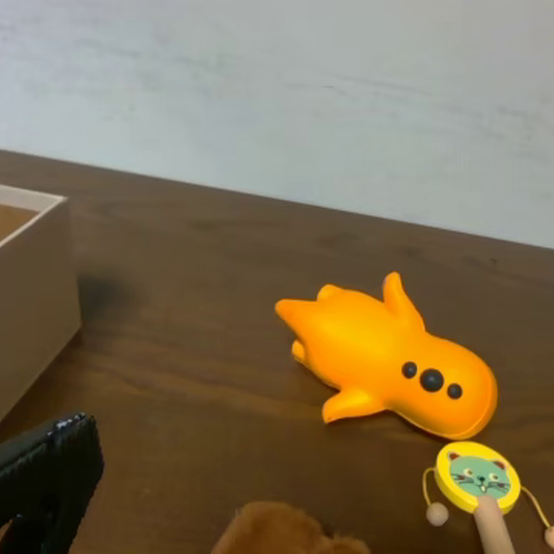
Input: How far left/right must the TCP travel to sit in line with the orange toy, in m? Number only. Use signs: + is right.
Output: 0.040
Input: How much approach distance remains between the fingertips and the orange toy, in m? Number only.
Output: 0.180
